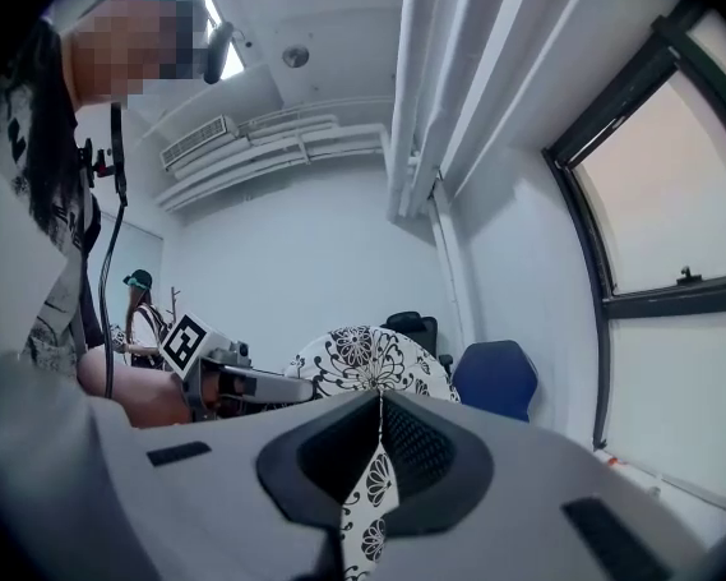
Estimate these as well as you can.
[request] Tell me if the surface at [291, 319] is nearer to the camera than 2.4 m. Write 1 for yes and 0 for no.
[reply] 1
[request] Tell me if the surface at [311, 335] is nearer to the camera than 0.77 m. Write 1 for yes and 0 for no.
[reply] 0
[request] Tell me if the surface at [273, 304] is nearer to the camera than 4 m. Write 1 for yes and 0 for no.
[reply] 1
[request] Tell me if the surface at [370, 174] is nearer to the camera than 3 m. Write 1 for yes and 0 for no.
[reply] 1
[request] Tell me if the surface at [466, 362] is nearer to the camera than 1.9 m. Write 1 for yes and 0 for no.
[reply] 1
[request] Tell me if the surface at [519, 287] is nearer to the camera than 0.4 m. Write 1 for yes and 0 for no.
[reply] 0
